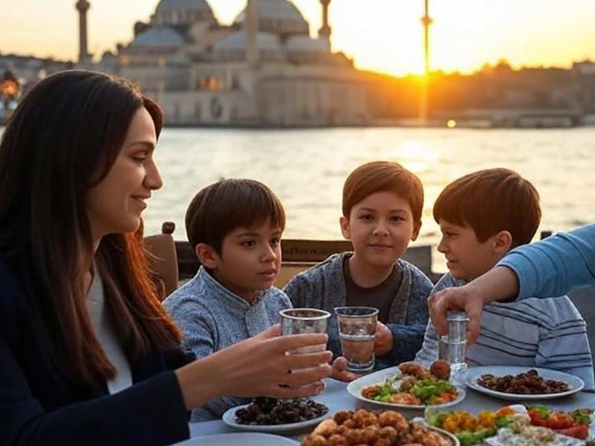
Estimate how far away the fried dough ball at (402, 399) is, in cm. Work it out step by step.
Edge pixels: (389, 397), (418, 399)
Real size ≈ 4.8 cm
Size in pixels = √((418 − 389)² + (399 − 397)²) = 29 px
Focal length ≈ 1090 px
Distance = focal length × real size ÷ size in pixels = 1090 × 4.8 ÷ 29 = 180.4 cm
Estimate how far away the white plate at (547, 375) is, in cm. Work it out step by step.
Edge pixels: (464, 383), (584, 383)
Real size ≈ 21.4 cm
Size in pixels = 584 − 464 = 120 px
Distance = focal length × real size ÷ size in pixels = 1090 × 21.4 ÷ 120 = 194.4 cm
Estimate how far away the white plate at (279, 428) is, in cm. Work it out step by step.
Edge pixels: (221, 420), (332, 416)
Real size ≈ 16.6 cm
Size in pixels = √((332 − 221)² + (420 − 416)²) = 111 px
Distance = focal length × real size ÷ size in pixels = 1090 × 16.6 ÷ 111 = 163.0 cm
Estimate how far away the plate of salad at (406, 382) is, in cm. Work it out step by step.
Edge pixels: (349, 393), (465, 387)
Real size ≈ 19.2 cm
Size in pixels = √((465 − 349)² + (393 − 387)²) = 116 px
Distance = focal length × real size ÷ size in pixels = 1090 × 19.2 ÷ 116 = 180.4 cm
